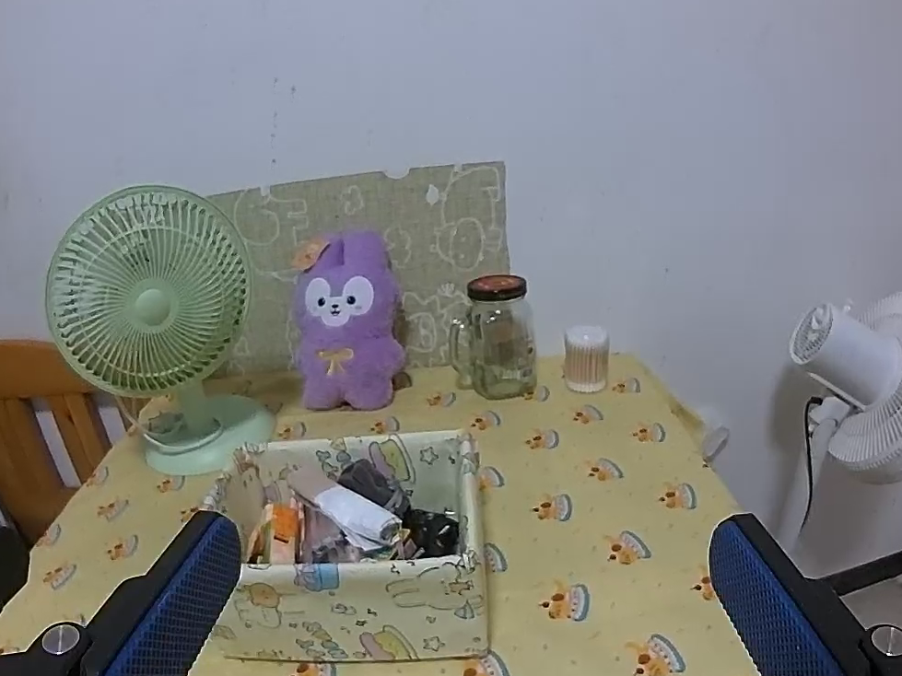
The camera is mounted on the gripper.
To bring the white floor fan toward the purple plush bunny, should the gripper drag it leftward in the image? Yes
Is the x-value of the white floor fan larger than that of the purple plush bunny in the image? Yes
